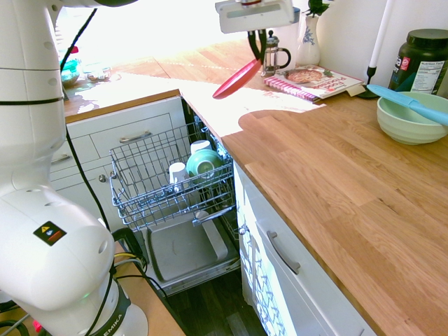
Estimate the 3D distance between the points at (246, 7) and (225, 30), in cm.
8.7
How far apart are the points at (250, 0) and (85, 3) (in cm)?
49.0
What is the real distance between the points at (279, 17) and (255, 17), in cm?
6.2
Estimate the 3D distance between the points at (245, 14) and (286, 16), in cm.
10.7
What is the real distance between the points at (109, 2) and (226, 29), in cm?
52.2
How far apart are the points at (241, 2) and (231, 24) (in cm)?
5.7
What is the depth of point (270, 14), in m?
0.691
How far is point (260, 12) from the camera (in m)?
0.696
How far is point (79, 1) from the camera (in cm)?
29.8
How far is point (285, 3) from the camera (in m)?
0.662
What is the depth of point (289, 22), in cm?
69.0
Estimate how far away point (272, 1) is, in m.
0.669
